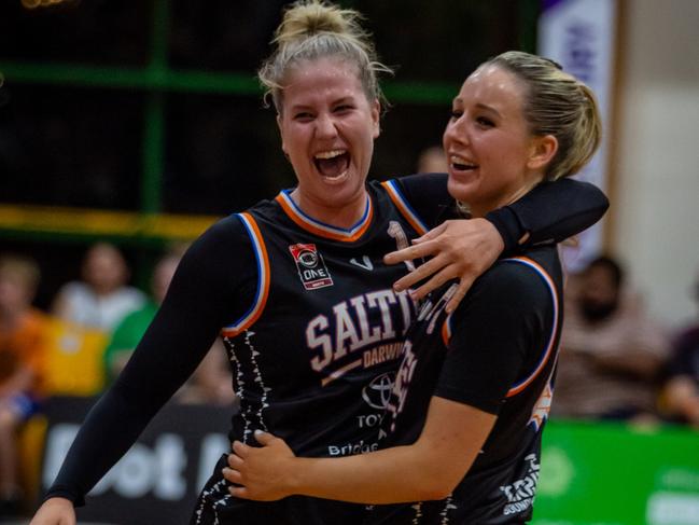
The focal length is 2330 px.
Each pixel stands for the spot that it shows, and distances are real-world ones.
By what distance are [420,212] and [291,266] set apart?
2.10ft

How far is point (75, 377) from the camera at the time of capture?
14.4 metres

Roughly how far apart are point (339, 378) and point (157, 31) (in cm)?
1258

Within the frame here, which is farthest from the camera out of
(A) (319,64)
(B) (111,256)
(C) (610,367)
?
(B) (111,256)

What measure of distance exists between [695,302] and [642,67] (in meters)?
1.72

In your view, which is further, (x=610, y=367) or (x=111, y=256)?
(x=111, y=256)

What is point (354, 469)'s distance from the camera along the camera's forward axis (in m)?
4.76

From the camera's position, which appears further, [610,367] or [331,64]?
[610,367]

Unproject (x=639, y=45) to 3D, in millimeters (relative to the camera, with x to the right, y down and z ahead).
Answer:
(2074, -1549, 16644)

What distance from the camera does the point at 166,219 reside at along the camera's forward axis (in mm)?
17889

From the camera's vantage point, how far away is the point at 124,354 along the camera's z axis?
1374 cm

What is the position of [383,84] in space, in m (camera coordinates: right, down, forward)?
(0.27, -1.39, 18.19)

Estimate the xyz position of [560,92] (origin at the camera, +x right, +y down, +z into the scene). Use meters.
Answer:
(0.46, -0.37, 5.03)

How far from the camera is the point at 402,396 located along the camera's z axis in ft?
16.6

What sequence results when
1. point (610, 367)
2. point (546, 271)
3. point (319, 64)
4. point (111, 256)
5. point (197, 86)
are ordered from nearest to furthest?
1. point (546, 271)
2. point (319, 64)
3. point (610, 367)
4. point (111, 256)
5. point (197, 86)

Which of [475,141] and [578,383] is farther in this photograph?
[578,383]

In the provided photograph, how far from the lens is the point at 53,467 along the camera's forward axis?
503 inches

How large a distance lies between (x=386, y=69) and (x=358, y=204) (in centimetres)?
40

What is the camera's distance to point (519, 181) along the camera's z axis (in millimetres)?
5118

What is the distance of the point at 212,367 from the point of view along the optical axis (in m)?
13.3

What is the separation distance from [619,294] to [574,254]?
1.35 meters

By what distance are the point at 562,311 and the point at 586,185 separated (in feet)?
2.72

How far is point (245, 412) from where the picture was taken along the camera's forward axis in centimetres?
560
